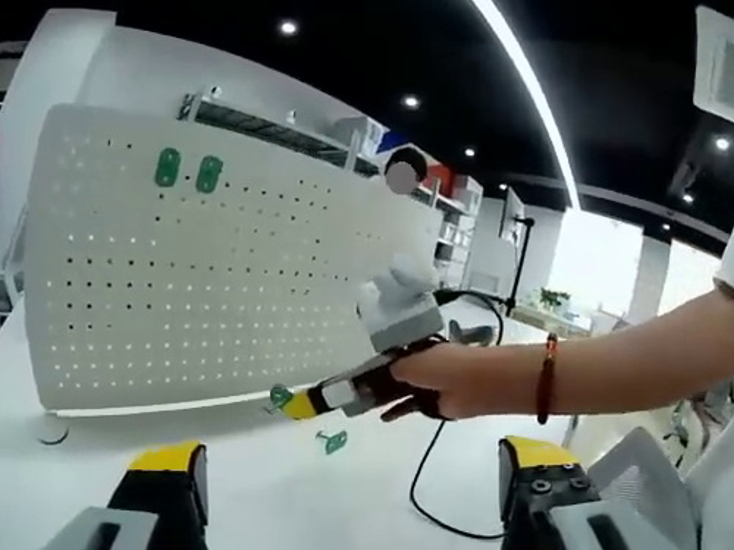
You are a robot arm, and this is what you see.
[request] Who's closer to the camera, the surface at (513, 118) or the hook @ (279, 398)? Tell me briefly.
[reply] Closer: the hook @ (279, 398)
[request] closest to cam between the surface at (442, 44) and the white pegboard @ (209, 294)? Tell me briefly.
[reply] the white pegboard @ (209, 294)
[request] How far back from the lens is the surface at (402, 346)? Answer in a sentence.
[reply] I'd say 10.1 in.
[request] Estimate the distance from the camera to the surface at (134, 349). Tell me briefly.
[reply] 11.5 in from the camera.
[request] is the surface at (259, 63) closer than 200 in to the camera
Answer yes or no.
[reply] Yes.
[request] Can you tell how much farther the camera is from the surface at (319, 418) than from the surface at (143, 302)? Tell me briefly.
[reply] Something like 5.5 in.
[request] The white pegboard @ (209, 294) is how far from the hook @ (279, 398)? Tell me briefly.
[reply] Roughly 6.4 in in a straight line.
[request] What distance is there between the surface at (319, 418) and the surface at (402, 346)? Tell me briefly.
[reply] Just about 10.1 in.
